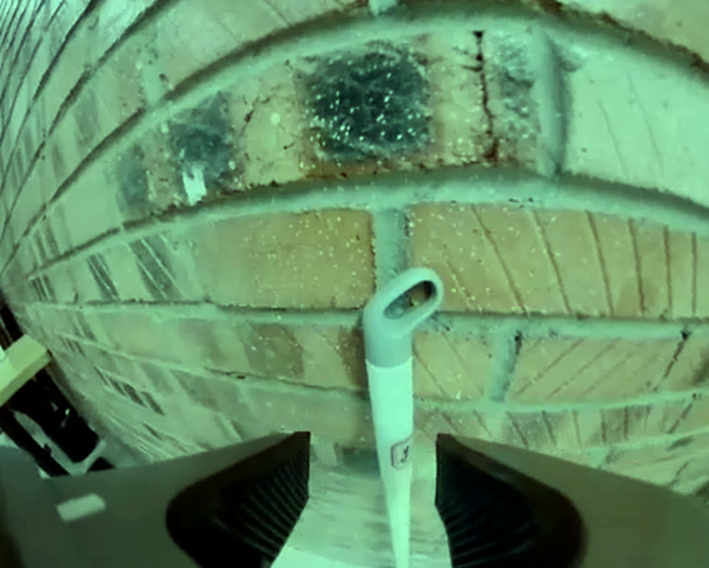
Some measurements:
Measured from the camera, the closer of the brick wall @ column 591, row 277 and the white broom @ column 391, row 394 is the brick wall.
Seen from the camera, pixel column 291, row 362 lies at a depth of 15.3 centimeters.
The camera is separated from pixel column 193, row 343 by 17.6 centimeters.
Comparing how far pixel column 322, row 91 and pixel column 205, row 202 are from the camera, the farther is pixel column 205, row 202.
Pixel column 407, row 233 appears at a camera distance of 10.0 centimeters.
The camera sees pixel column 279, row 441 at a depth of 7.8 centimeters.
